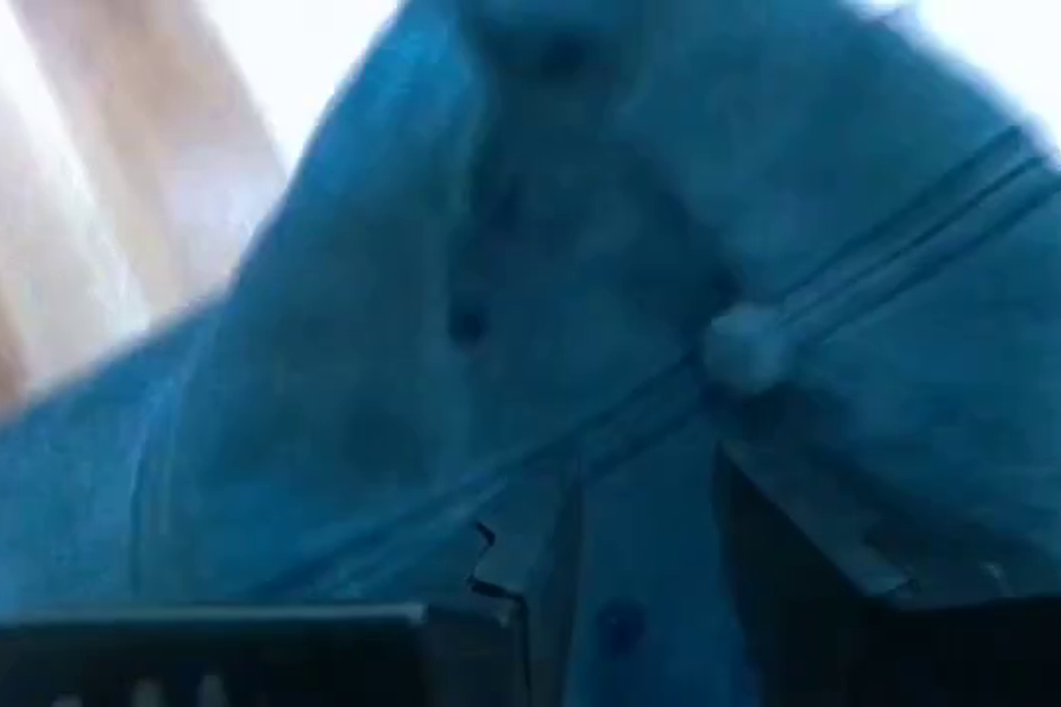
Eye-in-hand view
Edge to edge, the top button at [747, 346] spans 0.016 m.
